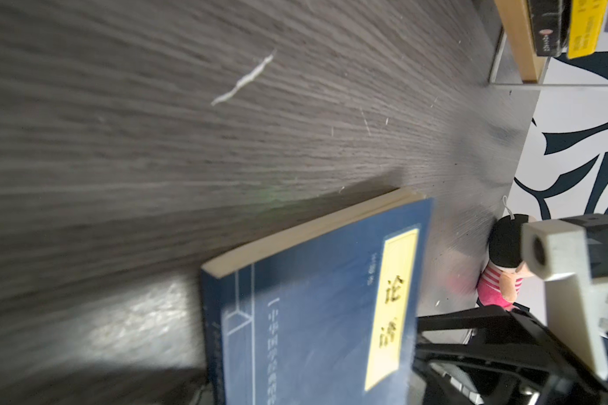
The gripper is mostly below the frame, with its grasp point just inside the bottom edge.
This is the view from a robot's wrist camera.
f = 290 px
Move the end effector until it points at the yellow book — how far in each direction, sideways and vertical (inches)? -> Right by 5.1 in and up by 4.4 in
How far is the yellow book from where the picture was taken (inches)? -> About 5.4 in
